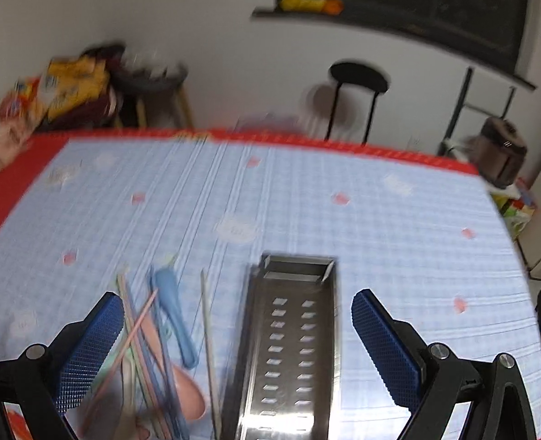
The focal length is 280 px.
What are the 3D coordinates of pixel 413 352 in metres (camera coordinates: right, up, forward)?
(0.044, -0.040, 0.070)

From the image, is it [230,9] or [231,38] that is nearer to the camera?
[230,9]

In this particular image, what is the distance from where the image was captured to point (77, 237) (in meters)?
0.393

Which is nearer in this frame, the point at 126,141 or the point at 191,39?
the point at 126,141

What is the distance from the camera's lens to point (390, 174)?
53.5 cm

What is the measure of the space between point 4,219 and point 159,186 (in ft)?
1.235

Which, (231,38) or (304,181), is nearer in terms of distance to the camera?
(304,181)

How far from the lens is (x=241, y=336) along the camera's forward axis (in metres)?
0.318

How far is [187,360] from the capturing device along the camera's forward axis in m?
0.280

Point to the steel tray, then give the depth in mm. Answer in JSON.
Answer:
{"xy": [289, 368], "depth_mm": 292}

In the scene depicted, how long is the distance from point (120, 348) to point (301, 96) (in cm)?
125.5

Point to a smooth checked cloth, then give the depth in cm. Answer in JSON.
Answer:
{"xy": [283, 201], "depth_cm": 47.2}

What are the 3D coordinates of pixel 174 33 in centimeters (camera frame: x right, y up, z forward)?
(-41.0, 84.7, 101.2)

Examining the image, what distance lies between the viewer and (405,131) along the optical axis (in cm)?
131.9

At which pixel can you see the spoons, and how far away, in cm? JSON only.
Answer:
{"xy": [182, 336], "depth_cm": 30.5}

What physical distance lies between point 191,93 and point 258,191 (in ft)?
3.304

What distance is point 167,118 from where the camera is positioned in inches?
52.71

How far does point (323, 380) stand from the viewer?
283 mm

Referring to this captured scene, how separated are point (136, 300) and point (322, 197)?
1.110 ft

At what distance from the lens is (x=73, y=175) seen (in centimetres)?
49.7
